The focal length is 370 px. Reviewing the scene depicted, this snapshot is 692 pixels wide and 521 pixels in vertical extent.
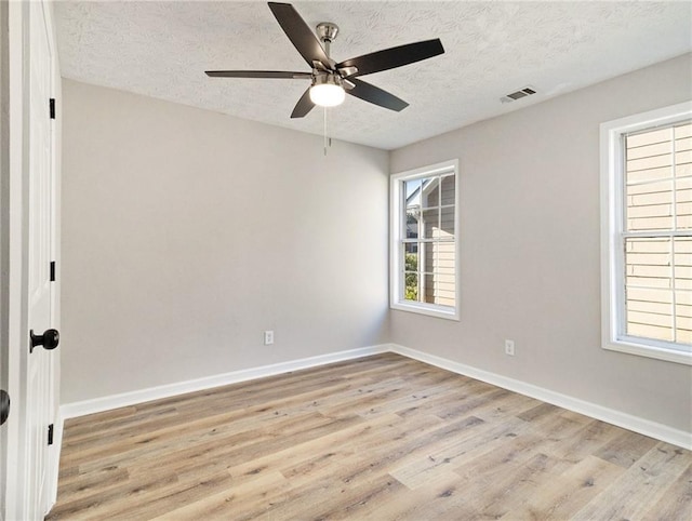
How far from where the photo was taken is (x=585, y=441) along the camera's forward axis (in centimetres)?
251

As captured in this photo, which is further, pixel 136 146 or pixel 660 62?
pixel 136 146

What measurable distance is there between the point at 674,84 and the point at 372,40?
6.96ft

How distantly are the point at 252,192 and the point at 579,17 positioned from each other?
9.46 ft

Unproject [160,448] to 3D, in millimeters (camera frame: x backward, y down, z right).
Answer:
(-2410, 1237, -1223)

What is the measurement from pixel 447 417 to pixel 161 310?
2574mm

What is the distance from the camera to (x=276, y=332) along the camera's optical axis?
3.87 meters

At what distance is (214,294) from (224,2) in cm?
236

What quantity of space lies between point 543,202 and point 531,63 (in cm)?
118

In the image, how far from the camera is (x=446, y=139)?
4105 millimetres

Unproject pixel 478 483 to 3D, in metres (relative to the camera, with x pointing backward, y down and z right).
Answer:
(-2.06, 1.26, 0.75)

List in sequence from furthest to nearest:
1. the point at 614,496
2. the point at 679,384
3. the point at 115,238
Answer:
the point at 115,238
the point at 679,384
the point at 614,496

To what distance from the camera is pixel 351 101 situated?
10.6 feet

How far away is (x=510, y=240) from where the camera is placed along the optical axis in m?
3.50

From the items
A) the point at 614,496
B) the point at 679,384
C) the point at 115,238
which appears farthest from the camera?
the point at 115,238

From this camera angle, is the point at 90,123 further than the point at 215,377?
No

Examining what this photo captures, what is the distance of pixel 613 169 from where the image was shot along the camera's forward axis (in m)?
2.83

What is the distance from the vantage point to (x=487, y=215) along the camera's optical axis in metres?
3.71

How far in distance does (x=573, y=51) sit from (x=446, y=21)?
0.98 metres

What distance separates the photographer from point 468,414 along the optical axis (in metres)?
2.93

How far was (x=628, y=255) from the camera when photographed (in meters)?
2.84

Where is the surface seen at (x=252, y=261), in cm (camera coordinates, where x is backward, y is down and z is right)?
(-371, 1, -95)

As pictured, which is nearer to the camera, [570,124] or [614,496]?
[614,496]
